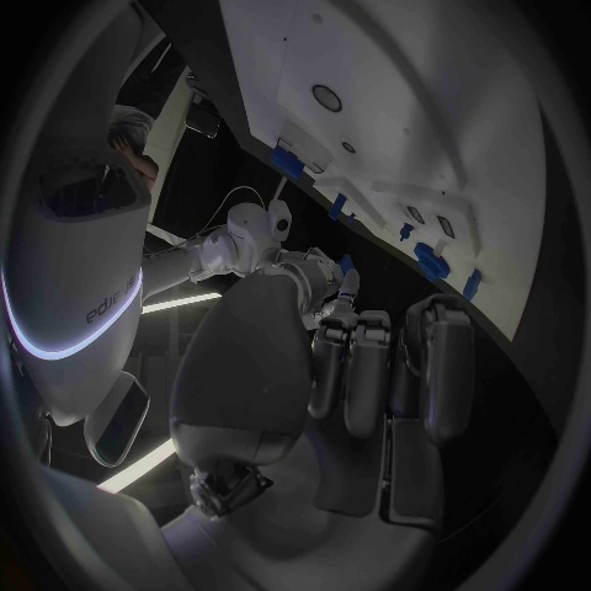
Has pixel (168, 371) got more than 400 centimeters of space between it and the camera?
No
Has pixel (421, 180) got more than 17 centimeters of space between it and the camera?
No
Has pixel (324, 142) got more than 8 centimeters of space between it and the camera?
Yes
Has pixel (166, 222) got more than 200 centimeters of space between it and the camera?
No
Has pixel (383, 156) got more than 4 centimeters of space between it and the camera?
Yes
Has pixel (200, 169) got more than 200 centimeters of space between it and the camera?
No
